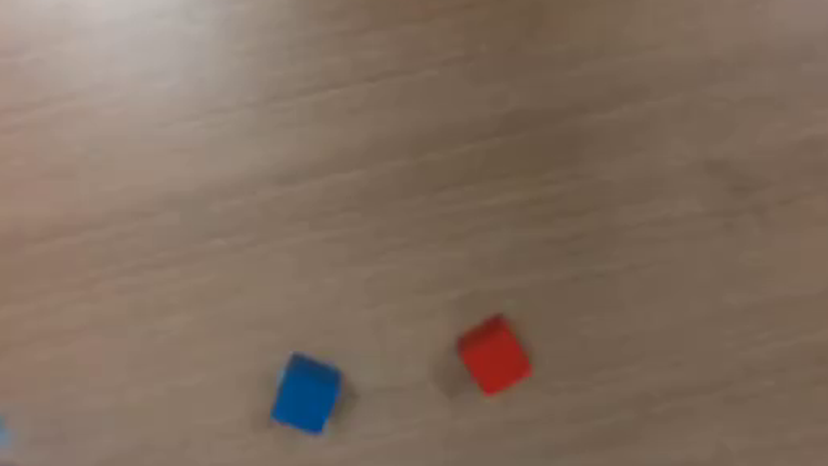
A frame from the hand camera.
Quick check: width of the cube at x=309, y=385? (in metres) Digits only. 0.026
The cube at x=309, y=385 is how far from the camera? (in metres) Digits only. 0.450
